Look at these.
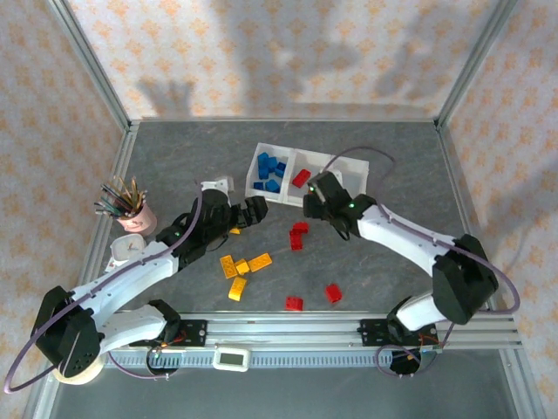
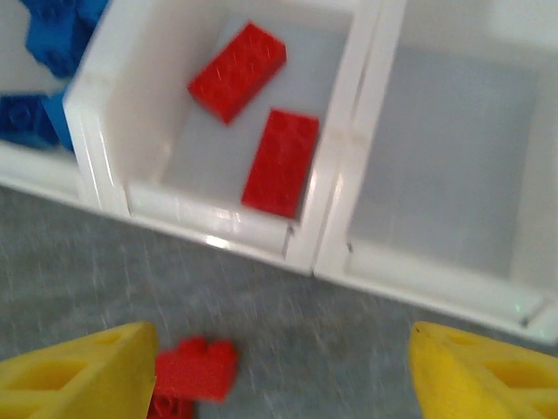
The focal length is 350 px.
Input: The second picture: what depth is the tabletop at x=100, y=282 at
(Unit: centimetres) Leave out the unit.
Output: 22.2
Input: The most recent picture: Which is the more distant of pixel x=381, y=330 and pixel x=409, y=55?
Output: pixel x=409, y=55
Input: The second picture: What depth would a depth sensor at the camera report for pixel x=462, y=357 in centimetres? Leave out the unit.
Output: 7.0
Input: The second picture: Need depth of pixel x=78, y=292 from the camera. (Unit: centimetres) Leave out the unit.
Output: 22.2
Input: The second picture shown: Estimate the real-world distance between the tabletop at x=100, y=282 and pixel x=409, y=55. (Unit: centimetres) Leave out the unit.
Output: 25.5
